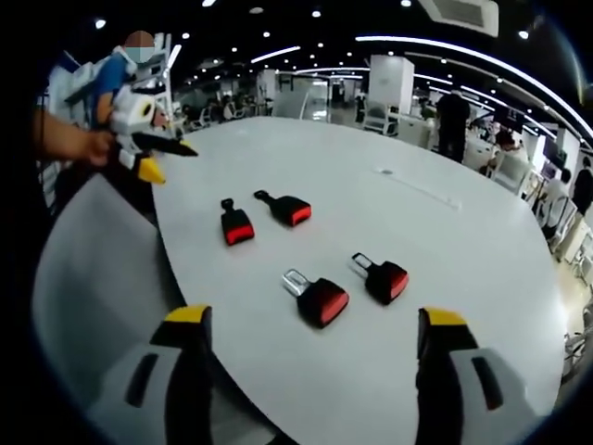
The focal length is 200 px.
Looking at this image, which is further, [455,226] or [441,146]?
[441,146]

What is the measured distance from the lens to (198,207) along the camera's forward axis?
407 mm

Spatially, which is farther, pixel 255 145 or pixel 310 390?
pixel 255 145

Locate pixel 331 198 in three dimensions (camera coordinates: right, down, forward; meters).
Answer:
(0.058, -0.062, 0.437)

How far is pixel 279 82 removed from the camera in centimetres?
490.1

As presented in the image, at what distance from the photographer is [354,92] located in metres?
4.790

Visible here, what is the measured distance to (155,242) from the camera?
1.018 feet

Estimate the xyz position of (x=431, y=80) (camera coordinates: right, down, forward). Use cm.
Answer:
(372.0, -432.9, 366.5)

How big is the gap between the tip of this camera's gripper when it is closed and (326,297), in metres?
0.091

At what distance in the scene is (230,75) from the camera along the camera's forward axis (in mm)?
4705

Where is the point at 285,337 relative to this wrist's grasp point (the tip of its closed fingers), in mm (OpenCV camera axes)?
(-26, 65, 72)

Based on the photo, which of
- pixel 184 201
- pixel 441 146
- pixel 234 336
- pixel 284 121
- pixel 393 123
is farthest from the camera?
pixel 393 123

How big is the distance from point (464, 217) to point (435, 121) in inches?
106.16

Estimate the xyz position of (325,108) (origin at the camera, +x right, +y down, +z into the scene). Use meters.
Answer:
(0.617, -3.607, 5.247)

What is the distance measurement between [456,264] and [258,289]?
340 millimetres

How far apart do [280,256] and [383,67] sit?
17.722ft

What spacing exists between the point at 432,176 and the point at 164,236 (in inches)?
32.50

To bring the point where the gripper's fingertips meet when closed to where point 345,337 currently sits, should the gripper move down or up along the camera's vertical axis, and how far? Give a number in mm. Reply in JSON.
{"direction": "down", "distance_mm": 67}

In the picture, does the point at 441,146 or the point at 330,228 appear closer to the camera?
the point at 330,228

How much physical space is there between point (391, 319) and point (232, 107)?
5.919 metres

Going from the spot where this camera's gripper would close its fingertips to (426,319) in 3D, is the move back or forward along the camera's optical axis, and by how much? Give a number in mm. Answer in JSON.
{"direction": "back", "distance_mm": 43}

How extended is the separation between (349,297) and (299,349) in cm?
9.5

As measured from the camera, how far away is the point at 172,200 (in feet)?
1.436

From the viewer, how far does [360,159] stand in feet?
2.208

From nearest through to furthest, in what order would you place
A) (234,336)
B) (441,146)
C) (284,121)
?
(234,336) → (284,121) → (441,146)

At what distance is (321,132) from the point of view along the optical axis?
3.439ft

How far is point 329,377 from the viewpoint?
0.523 feet
